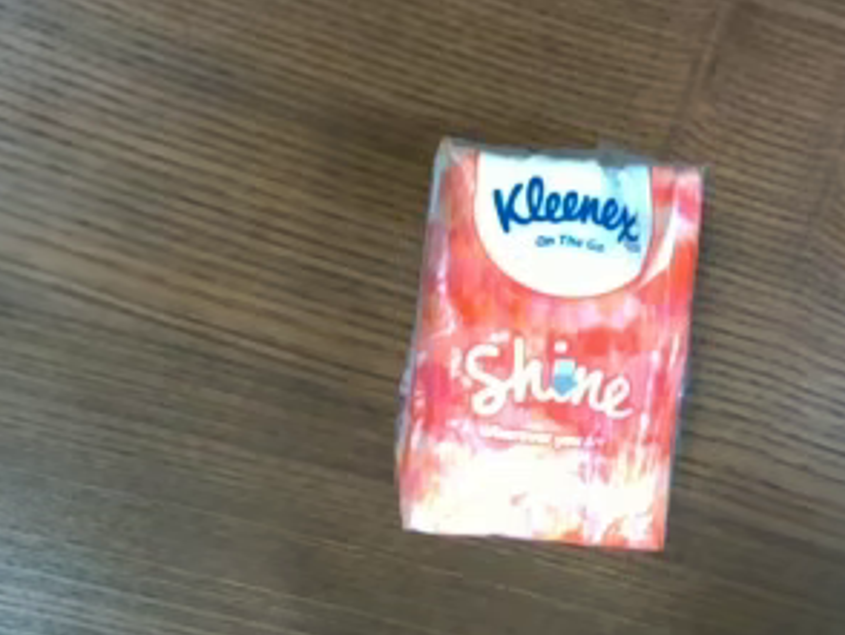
Width across the packet at column 561, row 239, please.
5.2 cm

how long the packet at column 561, row 239 is?
7.2 cm

At what distance from the camera does the packet at column 561, row 239 appear?
17.1 cm

